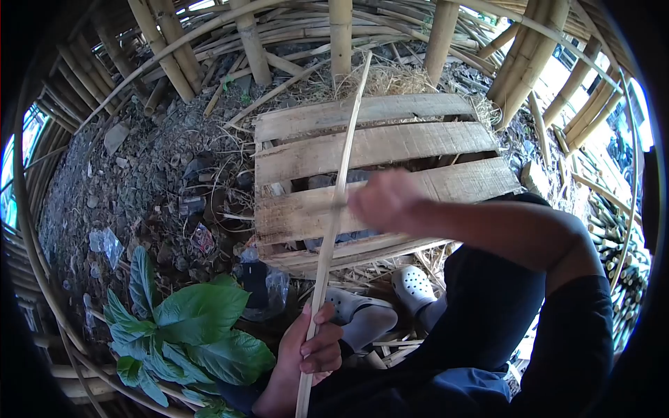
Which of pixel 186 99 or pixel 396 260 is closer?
pixel 396 260

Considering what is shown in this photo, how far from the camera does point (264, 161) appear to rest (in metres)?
0.43

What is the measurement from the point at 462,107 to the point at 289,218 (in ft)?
1.75

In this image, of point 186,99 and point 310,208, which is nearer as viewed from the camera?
point 310,208

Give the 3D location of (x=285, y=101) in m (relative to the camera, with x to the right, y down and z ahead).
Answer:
(-0.233, -0.513, 1.007)

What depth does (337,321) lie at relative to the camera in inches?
22.53

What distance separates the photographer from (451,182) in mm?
382

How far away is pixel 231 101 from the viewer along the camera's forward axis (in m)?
1.01

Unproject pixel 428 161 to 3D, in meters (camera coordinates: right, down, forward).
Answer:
(0.384, -0.153, 0.772)

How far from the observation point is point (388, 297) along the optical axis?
612 mm

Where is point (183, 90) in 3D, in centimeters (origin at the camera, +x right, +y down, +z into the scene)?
(-88.4, -66.0, 93.7)

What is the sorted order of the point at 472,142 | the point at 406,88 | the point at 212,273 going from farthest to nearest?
the point at 406,88 → the point at 212,273 → the point at 472,142

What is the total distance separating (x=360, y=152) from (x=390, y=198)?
7.09 inches

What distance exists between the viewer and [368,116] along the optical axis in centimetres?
47.3

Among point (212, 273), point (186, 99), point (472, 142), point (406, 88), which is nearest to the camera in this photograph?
point (472, 142)

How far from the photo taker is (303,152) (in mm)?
436

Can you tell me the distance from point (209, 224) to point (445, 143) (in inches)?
32.01

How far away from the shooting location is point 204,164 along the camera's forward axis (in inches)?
33.39

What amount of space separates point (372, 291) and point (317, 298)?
1.451 ft

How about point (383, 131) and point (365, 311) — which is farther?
point (365, 311)

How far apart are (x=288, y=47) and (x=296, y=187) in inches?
47.36

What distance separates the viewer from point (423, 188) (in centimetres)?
38.2

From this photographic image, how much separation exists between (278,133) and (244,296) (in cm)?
36.7
